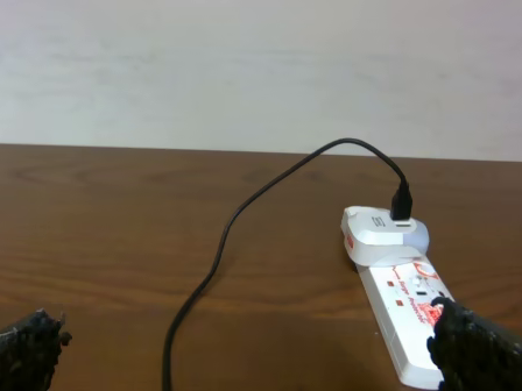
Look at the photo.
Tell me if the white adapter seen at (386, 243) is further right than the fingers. yes
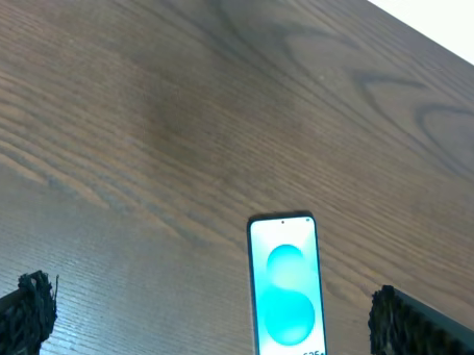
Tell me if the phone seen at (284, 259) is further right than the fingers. yes
